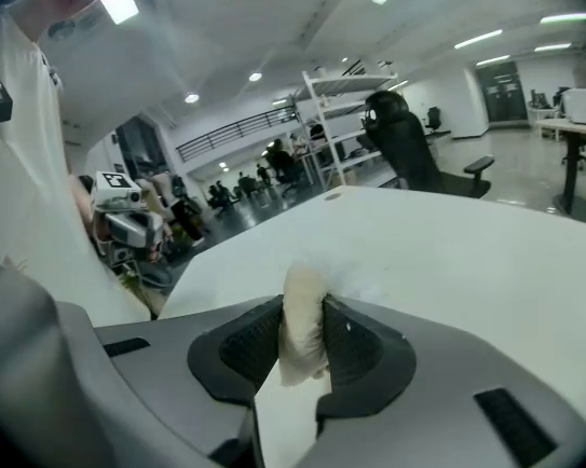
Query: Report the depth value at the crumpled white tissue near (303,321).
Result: about 9.6 centimetres
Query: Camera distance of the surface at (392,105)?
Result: about 54.9 centimetres
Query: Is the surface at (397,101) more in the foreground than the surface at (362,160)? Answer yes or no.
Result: yes
